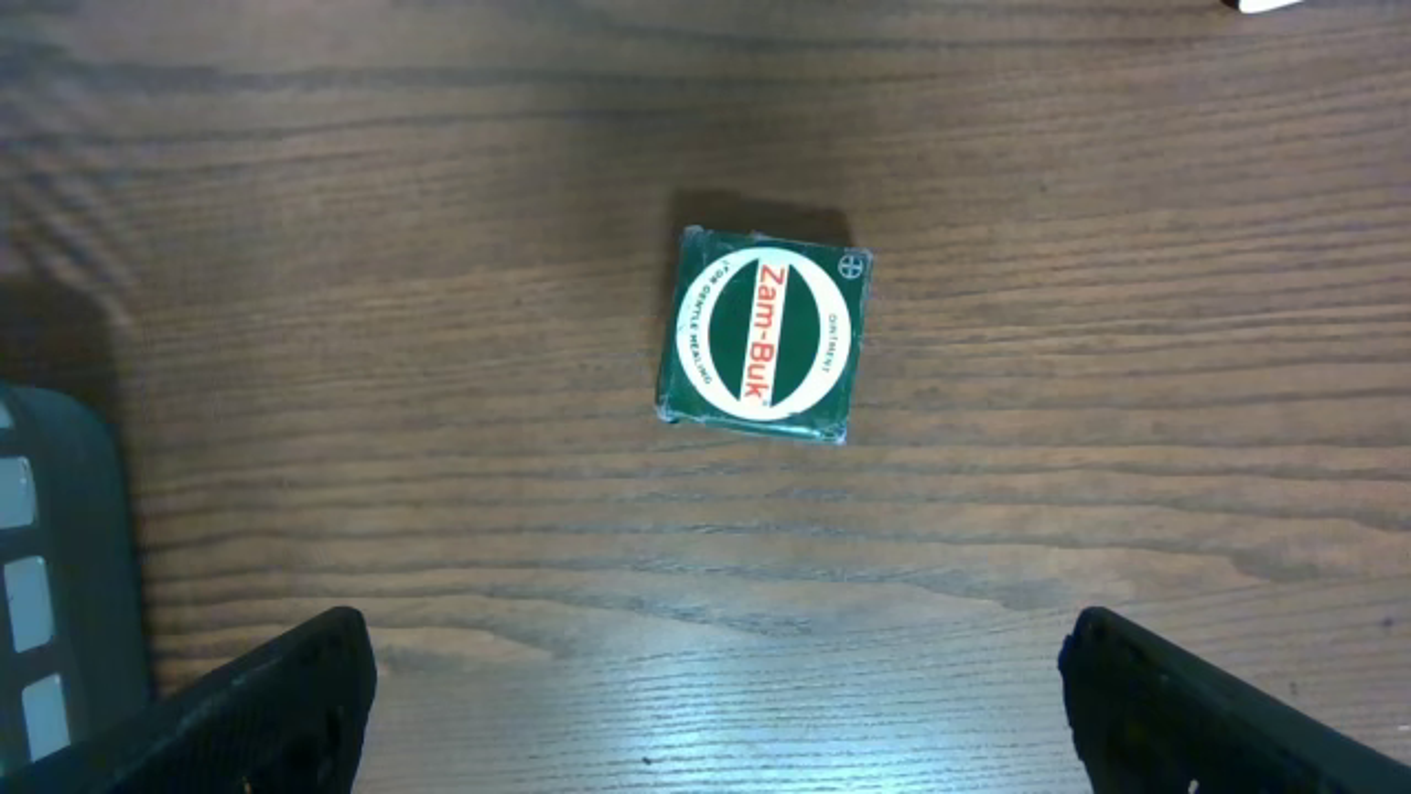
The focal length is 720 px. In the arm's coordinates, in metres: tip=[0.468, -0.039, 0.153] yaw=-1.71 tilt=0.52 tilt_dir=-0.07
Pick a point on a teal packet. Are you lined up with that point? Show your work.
Teal packet: at (761, 353)
Spot straight below the gripper: (723, 518)
Offset right in the image ≈ 0.012 m
Offset up in the image ≈ 0.055 m
Image right, in the arm's axes = (cos(yaw), sin(yaw)) = (cos(-1.71), sin(-1.71)) = (-0.139, -0.990)
Image up, in the arm's axes = (-sin(yaw), cos(yaw)) = (0.990, -0.139)
Move = offset right * image right + offset up * image up = 0.012 * (-0.139, -0.990) + 0.055 * (0.990, -0.139) = (0.053, -0.020) m
New position = tip + move = (0.468, -0.039) + (0.053, -0.020) = (0.521, -0.059) m
Distance to move = sqrt(0.053^2 + (-0.020)^2) = 0.057 m
Lined up (within 0.02 m)? 0.057 >= 0.02, so no
